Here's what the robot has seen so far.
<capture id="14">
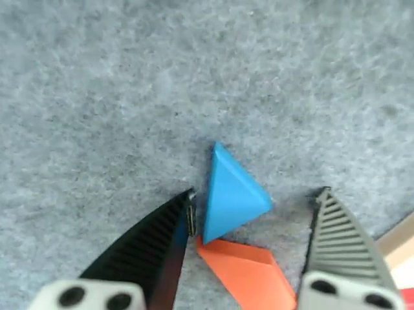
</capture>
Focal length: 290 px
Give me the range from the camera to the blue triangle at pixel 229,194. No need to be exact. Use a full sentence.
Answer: From where the picture was taken, the blue triangle at pixel 229,194 is about 11 centimeters away.
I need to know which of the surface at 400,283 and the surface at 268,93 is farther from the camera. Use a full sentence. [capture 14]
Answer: Between the surface at 400,283 and the surface at 268,93, the more distant from the lens is the surface at 400,283.
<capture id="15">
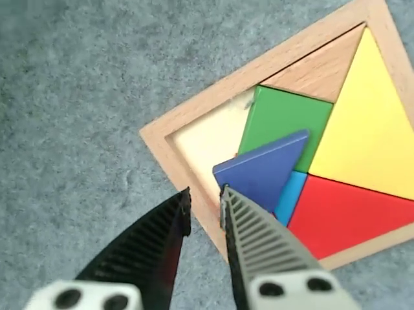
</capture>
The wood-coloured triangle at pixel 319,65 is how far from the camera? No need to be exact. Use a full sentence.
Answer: From the lens, the wood-coloured triangle at pixel 319,65 is about 13 centimeters away.
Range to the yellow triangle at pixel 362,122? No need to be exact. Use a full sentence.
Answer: Seen from the camera, the yellow triangle at pixel 362,122 lies at a depth of 14 centimeters.
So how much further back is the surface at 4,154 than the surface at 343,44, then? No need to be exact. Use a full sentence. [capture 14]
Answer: Behind the surface at 343,44, at a greater camera distance, sits the surface at 4,154, by 2 centimeters.
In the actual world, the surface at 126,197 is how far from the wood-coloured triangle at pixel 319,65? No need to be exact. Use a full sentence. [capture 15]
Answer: The wood-coloured triangle at pixel 319,65 lies at a distance from the surface at 126,197 of about 12 centimeters.
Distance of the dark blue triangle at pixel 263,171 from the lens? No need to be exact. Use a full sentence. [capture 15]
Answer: The camera is separated from the dark blue triangle at pixel 263,171 by 14 centimeters.
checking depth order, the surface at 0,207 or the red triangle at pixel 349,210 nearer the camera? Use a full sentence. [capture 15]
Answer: Comparing the surface at 0,207 with the red triangle at pixel 349,210, the nearer to the camera is the red triangle at pixel 349,210.
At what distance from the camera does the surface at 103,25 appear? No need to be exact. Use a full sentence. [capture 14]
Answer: The distance between the camera and the surface at 103,25 comes out to 9 centimeters.
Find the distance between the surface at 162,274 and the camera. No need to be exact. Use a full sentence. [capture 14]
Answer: The distance from the camera to the surface at 162,274 is 9 centimeters.
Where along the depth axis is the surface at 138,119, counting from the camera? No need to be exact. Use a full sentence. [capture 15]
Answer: Judging by eye, the surface at 138,119 is 15 centimeters from the camera.
